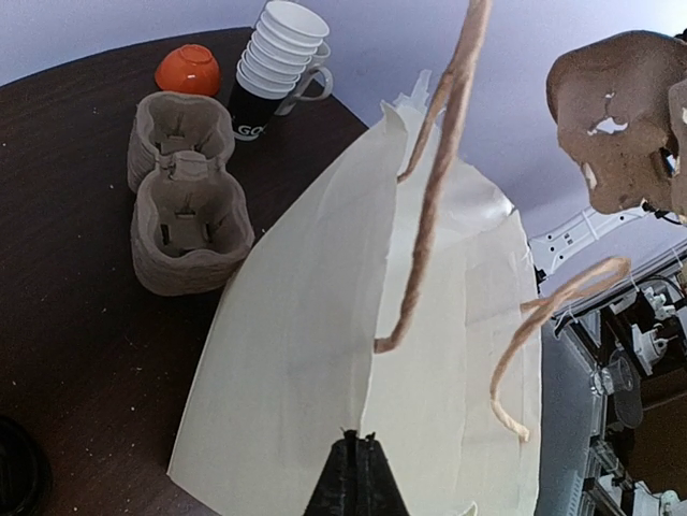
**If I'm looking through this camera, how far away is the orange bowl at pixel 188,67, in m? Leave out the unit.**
0.464

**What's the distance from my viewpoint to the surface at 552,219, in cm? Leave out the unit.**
67.5

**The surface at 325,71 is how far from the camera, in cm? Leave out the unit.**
50.4

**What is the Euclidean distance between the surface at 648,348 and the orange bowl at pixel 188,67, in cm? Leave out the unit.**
157.2

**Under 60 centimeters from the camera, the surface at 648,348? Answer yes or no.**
no

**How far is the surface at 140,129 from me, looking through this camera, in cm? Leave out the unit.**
28.9

